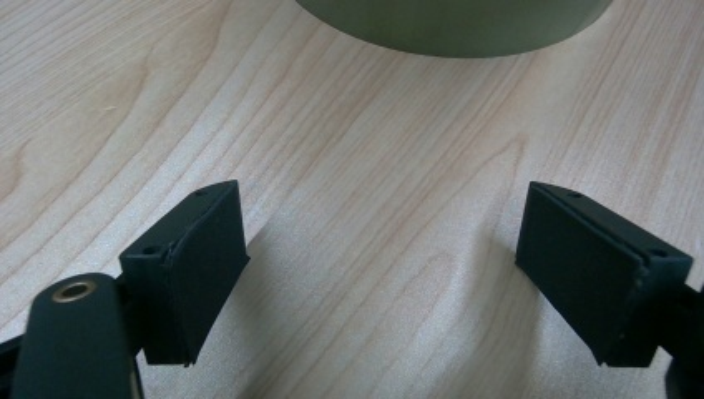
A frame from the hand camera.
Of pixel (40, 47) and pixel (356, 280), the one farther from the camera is pixel (40, 47).
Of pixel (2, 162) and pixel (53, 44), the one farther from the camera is pixel (53, 44).
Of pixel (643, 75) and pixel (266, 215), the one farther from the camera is pixel (643, 75).
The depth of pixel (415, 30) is 127 mm.
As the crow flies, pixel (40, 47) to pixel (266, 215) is 119 mm.
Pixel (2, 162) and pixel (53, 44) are 55 mm apart.
